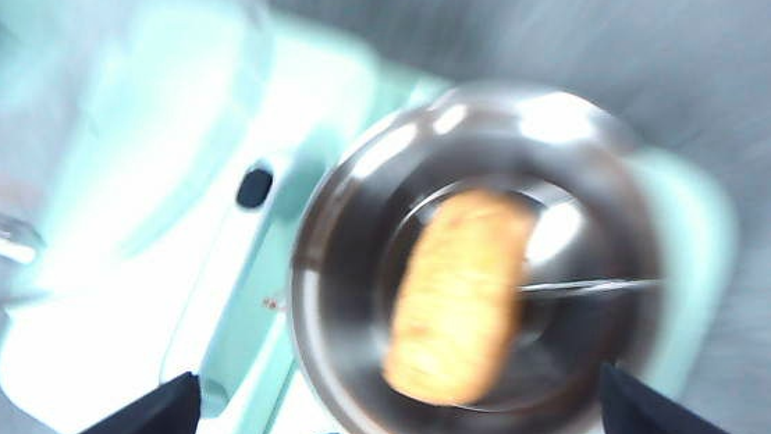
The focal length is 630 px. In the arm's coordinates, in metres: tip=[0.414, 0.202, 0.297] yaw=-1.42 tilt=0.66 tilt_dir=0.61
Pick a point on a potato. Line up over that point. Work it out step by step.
Potato: at (457, 295)
Spot straight below the gripper: (519, 381)
Gap right in the image: about -0.019 m
Gap up in the image: about 0.033 m
Image right, in the arm's axes = (cos(yaw), sin(yaw)) = (cos(-1.42), sin(-1.42)) = (0.150, -0.989)
Image up, in the arm's axes = (-sin(yaw), cos(yaw)) = (0.989, 0.150)
Move = gap right * image right + gap up * image up = -0.019 * (0.150, -0.989) + 0.033 * (0.989, 0.150) = (0.030, 0.024) m
New position = tip + move = (0.414, 0.202) + (0.030, 0.024) = (0.444, 0.226) m
Distance to move = sqrt(0.030^2 + 0.024^2) = 0.038 m
Lined up before moving (within 0.02 m)? 0.038 >= 0.02, so no
